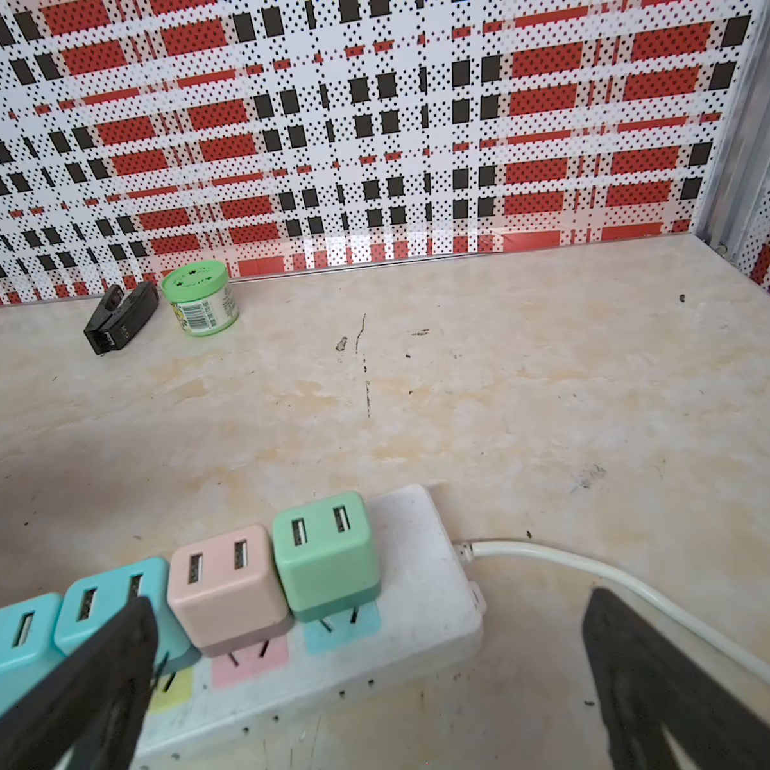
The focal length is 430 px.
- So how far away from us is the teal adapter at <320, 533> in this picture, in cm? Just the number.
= 17.7
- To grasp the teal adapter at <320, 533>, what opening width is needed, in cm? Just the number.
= 3.9
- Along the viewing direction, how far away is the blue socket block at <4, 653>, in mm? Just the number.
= 160
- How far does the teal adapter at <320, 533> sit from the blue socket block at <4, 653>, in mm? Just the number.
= 123
